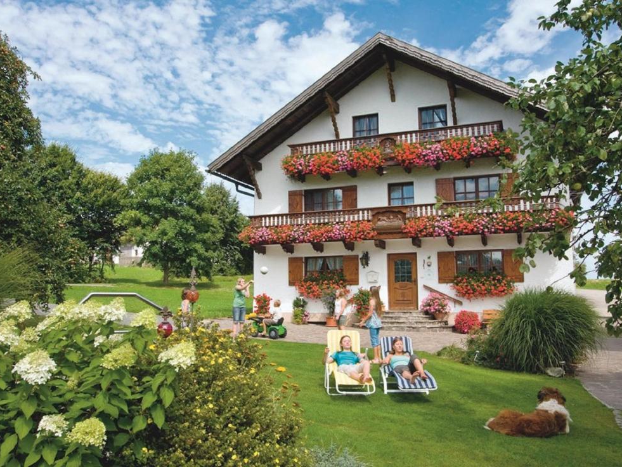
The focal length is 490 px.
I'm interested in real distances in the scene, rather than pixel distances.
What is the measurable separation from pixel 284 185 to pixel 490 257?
9321mm

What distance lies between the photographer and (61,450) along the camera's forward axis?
3474mm

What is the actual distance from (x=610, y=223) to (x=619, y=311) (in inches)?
30.5

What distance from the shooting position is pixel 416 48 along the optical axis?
63.4ft

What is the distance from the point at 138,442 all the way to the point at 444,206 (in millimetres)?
15260

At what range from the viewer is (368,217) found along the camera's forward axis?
19.8 m

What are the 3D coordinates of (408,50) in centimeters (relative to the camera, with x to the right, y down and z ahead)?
(379, -714, 1926)

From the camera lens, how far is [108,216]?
42.5 metres

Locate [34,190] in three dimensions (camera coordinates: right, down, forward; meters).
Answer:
(-7.75, -1.22, 13.85)

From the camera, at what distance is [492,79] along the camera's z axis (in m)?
18.4

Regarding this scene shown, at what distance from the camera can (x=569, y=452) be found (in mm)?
6267

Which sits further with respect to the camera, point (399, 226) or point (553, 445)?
point (399, 226)

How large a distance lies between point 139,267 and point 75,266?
47147 mm

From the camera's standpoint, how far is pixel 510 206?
18.5m

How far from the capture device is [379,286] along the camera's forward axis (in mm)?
20416

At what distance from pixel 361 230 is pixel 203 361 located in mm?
15106

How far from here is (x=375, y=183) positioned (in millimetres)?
21010

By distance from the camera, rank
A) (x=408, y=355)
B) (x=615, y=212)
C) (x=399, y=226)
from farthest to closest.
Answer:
(x=399, y=226), (x=408, y=355), (x=615, y=212)

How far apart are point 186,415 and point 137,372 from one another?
2.05ft

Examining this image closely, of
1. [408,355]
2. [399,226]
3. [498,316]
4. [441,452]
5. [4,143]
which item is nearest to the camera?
[441,452]

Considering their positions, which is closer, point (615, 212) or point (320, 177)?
point (615, 212)

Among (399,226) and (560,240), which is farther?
(399,226)

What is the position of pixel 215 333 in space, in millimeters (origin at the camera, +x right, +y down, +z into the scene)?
(-1109, 1165, 5764)
